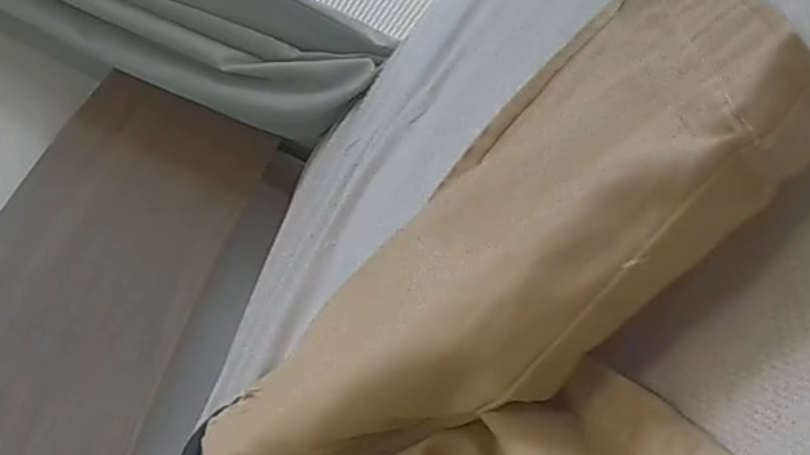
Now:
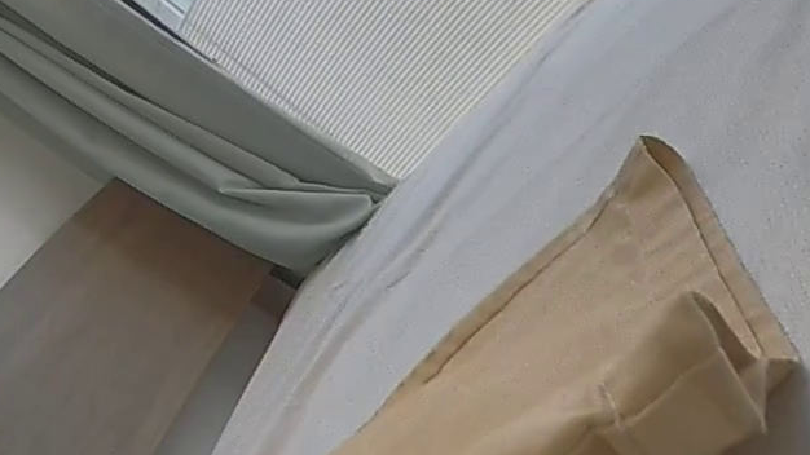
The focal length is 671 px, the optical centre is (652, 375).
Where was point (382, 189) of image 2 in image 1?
[383, 51]
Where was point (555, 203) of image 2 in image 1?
[578, 5]
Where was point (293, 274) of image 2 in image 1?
[300, 146]
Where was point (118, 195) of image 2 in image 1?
[119, 87]
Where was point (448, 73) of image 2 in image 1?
out of view
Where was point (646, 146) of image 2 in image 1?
out of view
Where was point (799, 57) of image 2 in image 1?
out of view
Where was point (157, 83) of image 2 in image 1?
out of view
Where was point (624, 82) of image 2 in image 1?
out of view
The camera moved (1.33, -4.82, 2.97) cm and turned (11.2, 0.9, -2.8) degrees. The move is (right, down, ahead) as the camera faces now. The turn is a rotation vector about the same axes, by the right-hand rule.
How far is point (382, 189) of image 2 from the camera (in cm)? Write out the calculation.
Same point in image 1: (383, 51)
Lens distortion: too large to triangulate
Depth ~ 121.8 cm
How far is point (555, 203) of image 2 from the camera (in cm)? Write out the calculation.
Same point in image 1: (578, 5)
Lens distortion: too large to triangulate
Depth ~ 36.9 cm
